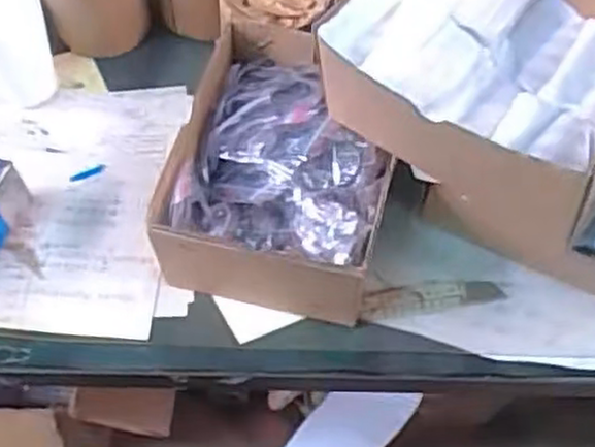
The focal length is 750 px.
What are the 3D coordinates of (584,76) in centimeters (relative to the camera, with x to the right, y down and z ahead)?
(18.7, -9.6, 50.0)

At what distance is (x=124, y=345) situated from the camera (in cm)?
54.6

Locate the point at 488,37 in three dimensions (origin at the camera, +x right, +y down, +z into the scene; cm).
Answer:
(12.4, -12.1, 49.7)

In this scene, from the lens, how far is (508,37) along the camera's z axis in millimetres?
505

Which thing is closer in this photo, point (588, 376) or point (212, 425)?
point (588, 376)

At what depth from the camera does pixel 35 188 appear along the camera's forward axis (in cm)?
61.4

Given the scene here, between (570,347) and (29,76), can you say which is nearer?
(570,347)

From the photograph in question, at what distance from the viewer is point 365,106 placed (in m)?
0.494

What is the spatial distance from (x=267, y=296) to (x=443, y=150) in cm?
16.9

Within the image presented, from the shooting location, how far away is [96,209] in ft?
1.988

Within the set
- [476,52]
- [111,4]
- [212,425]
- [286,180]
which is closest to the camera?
[476,52]

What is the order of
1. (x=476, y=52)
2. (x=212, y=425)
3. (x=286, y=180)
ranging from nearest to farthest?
1. (x=476, y=52)
2. (x=286, y=180)
3. (x=212, y=425)

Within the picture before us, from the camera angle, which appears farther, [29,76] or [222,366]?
[29,76]

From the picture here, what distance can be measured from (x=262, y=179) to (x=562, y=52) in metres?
0.222

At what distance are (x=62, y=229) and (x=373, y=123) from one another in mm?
265

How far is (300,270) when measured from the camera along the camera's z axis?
49.3 centimetres

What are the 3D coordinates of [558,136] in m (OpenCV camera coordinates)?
(0.164, -0.054, 0.479)

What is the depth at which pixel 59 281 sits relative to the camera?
570 mm

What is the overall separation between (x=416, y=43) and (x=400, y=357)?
0.222 m

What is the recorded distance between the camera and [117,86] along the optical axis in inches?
26.77

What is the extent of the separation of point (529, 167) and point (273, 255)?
0.167 meters

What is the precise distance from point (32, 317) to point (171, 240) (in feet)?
0.451

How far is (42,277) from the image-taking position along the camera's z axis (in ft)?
1.874
